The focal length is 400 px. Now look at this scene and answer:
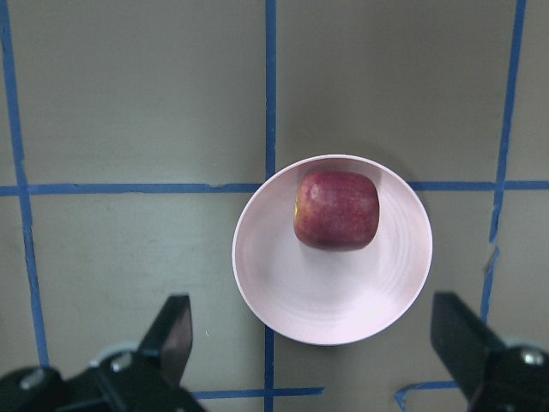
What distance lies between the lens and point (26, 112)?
14.73 inches

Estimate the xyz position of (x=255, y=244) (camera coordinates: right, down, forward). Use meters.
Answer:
(-0.027, 0.040, 0.405)

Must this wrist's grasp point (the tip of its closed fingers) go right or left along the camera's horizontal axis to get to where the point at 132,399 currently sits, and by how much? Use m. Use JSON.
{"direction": "left", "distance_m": 0.042}

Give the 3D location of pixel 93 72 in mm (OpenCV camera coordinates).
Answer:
(-174, -122, 371)

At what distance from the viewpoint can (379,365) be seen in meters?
0.460

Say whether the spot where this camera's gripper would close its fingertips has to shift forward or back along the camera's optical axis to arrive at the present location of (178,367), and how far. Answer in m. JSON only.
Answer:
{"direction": "back", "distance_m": 0.030}

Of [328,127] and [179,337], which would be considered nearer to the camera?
[179,337]

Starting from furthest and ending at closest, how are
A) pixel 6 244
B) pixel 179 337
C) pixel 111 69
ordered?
1. pixel 6 244
2. pixel 111 69
3. pixel 179 337

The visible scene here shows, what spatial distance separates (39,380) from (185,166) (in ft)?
1.031

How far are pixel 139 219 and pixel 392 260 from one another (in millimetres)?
264

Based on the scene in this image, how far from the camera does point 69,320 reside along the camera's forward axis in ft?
1.386

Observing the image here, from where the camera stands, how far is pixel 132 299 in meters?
0.422

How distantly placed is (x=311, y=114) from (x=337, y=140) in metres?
0.036

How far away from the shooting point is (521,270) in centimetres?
44.5

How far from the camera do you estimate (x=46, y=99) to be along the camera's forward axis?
14.69 inches

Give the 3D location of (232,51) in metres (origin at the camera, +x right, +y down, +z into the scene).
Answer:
(-0.046, -0.143, 0.375)

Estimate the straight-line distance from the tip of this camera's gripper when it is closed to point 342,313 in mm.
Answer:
291

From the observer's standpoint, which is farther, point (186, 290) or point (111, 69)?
point (186, 290)

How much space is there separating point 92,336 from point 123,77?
0.270 m

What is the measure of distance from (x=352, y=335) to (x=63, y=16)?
415 mm

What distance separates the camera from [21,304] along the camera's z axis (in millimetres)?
415

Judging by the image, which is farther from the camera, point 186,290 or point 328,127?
point 186,290

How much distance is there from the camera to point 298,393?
1.514ft

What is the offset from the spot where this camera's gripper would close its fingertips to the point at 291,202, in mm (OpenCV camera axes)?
(-2, -41, 243)

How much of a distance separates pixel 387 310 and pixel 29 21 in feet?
1.449

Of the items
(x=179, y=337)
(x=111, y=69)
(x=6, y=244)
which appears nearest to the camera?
(x=179, y=337)

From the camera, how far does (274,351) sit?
0.447 meters
